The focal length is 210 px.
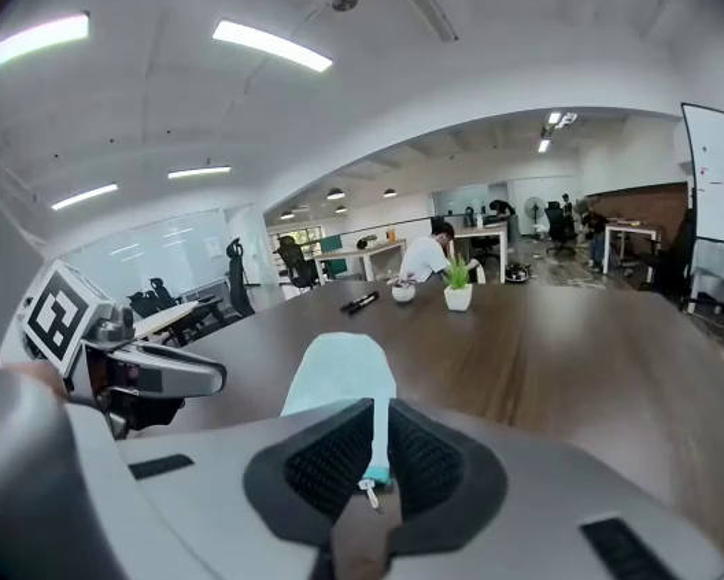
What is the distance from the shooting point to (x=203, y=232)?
13.399ft

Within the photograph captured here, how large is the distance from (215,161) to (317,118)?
8.318 ft

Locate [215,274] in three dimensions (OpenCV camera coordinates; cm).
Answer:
(-334.3, -36.4, 427.5)

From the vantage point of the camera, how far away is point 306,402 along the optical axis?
9.18 inches

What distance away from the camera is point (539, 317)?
0.31m

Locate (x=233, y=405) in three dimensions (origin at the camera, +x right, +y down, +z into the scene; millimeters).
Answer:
(-210, 182, 281)

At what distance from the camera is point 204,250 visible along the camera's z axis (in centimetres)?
411.2

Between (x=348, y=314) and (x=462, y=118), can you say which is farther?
(x=462, y=118)

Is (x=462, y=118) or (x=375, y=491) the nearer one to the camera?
(x=375, y=491)

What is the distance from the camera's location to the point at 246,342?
1.688 ft

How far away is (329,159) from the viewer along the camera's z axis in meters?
3.31

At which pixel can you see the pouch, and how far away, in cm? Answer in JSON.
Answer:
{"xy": [343, 365], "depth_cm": 25.6}

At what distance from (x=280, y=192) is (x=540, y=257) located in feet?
18.81

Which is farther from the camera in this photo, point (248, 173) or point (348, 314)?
point (248, 173)

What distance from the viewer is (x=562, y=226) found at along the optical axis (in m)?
3.00

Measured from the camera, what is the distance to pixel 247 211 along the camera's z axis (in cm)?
492.7

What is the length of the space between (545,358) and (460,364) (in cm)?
12.4

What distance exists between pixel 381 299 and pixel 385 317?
5.12 inches
